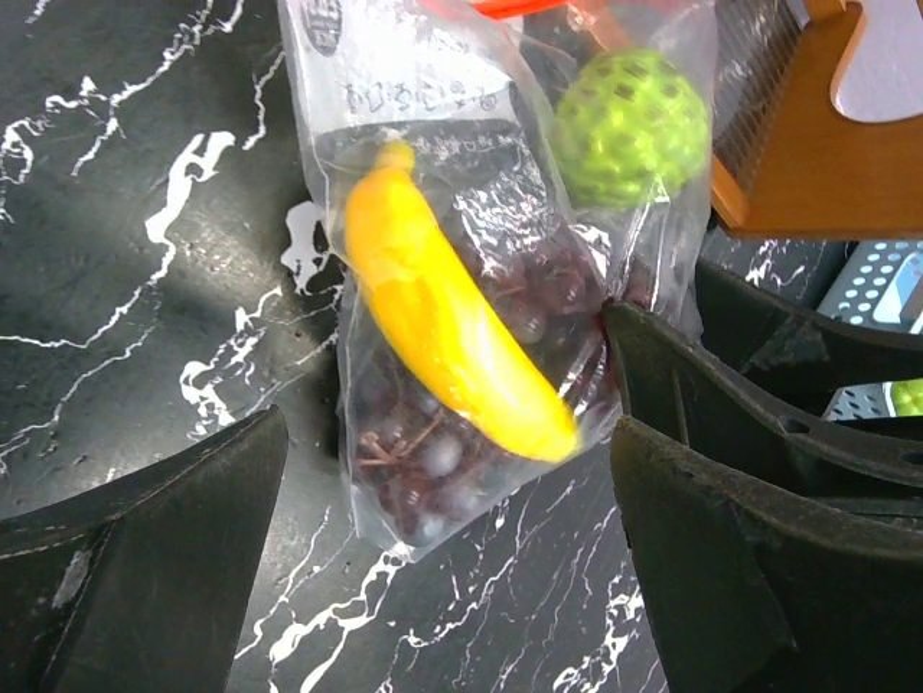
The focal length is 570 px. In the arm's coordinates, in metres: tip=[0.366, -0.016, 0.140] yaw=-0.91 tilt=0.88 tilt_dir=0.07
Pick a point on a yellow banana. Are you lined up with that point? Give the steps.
Yellow banana: pixel (440, 340)
Going straight down, the gripper lands at: (292, 350)
Error right in the image: about 0.028 m
Error up in the image: about 0.013 m
Image right, in the arm's axes = (cos(yaw), sin(yaw)) = (cos(-0.91), sin(-0.91)) = (0.614, -0.790)
Image up, in the arm's axes = (-sin(yaw), cos(yaw)) = (0.790, 0.614)
Move = error right * image right + error up * image up = 0.028 * (0.614, -0.790) + 0.013 * (0.790, 0.614) = (0.027, -0.014) m
New position = tip + move = (0.366, -0.016) + (0.027, -0.014) = (0.393, -0.030) m
Length of the move = sqrt(0.027^2 + (-0.014)^2) = 0.030 m
Lined up (within 0.02 m)? 0.030 >= 0.02, so no
